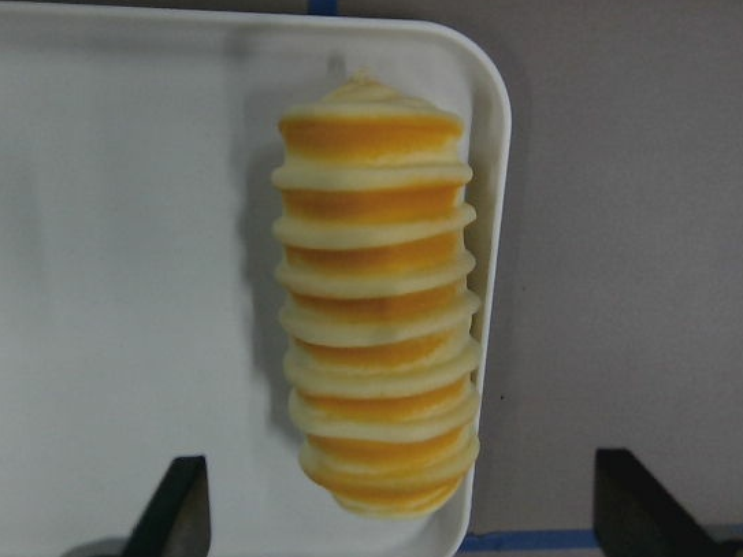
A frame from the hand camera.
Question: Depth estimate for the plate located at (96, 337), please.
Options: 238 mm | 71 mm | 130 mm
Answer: 238 mm

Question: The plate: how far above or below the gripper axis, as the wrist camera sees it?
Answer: 12 mm up

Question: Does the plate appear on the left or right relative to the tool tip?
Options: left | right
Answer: left

